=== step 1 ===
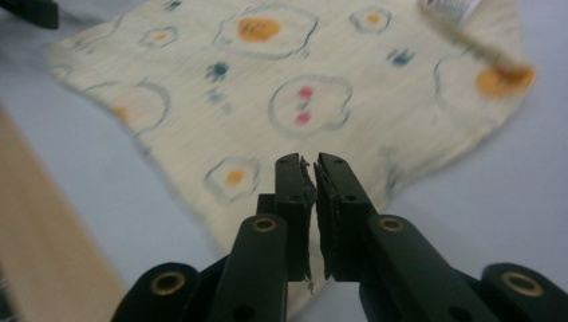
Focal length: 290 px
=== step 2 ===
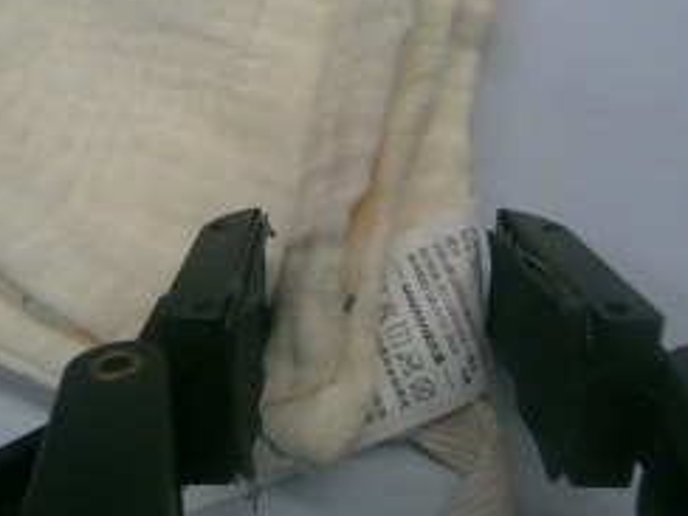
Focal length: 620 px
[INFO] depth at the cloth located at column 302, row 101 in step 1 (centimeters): 19.5
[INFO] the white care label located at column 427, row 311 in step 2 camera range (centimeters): 9.4
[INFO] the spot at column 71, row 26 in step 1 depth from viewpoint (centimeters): 27.1
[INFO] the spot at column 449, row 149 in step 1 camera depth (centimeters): 16.2
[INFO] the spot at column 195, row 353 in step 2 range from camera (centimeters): 7.0
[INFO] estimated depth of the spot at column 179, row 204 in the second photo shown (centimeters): 10.9
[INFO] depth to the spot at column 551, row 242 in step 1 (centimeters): 13.1
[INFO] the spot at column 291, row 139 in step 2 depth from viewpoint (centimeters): 11.0
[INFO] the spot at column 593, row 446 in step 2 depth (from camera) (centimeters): 7.3
